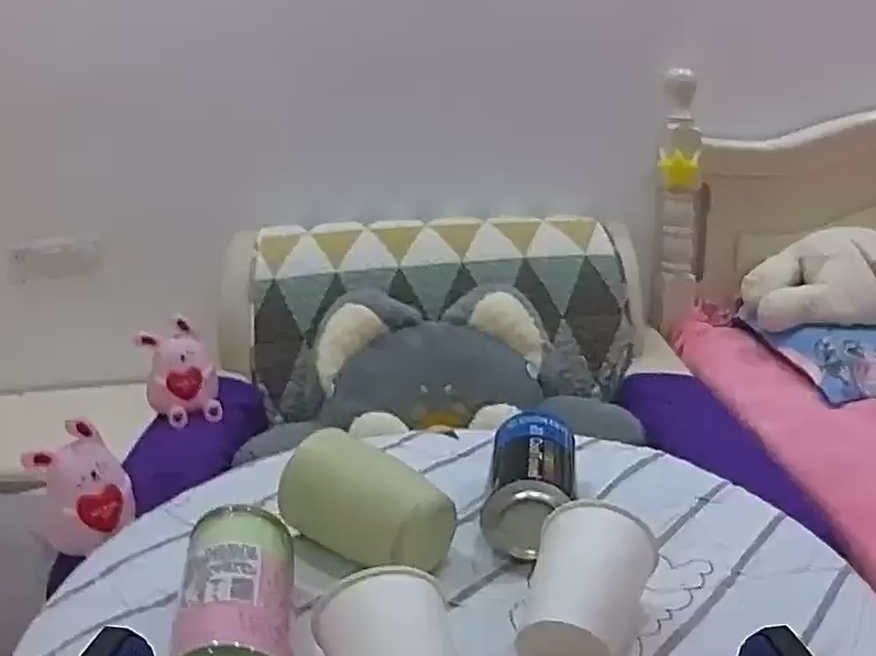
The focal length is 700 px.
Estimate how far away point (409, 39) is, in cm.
114.7
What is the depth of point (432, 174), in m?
1.267
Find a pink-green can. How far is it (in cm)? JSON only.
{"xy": [231, 624], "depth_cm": 31.7}
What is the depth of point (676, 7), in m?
1.114
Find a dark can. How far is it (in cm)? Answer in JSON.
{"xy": [535, 449], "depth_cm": 47.5}
